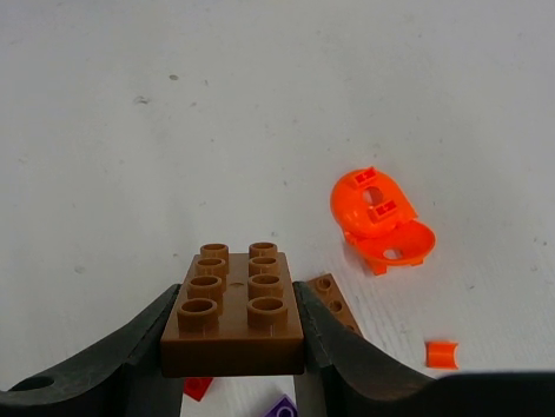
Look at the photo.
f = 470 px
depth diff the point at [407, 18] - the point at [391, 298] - 2.2 inches.
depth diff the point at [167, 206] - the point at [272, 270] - 6.1 inches.
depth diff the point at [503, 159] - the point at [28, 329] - 2.1 inches.
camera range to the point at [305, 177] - 12.3 inches.
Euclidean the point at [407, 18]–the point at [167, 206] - 8.7 inches.
